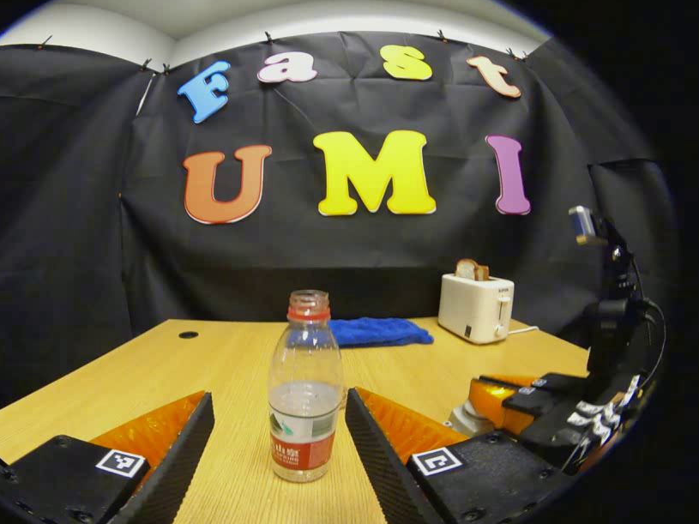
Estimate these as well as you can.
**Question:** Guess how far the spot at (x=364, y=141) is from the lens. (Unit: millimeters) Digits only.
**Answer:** 716

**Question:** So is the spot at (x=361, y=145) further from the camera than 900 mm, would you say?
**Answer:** No.

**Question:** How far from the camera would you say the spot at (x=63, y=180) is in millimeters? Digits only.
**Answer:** 441

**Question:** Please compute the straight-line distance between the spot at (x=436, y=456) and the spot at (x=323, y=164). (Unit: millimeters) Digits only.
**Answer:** 751

